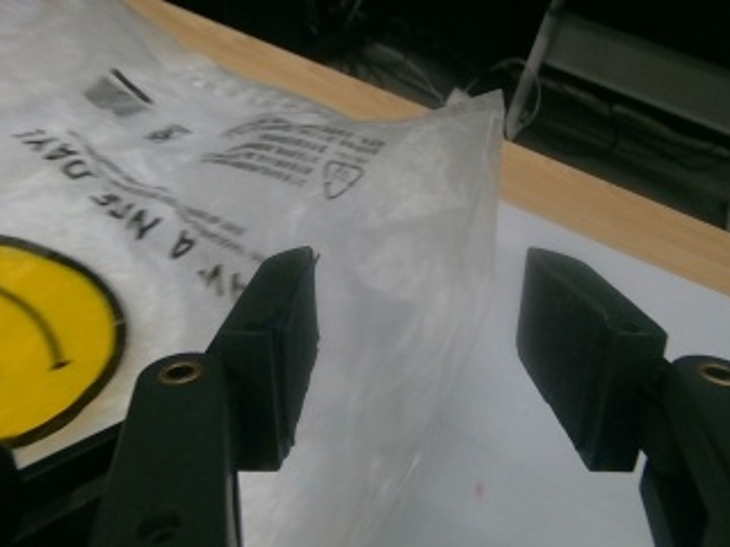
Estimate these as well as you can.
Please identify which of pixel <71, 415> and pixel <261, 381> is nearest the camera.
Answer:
pixel <261, 381>
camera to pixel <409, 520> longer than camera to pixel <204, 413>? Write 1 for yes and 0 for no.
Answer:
1
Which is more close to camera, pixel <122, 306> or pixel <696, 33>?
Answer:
pixel <122, 306>
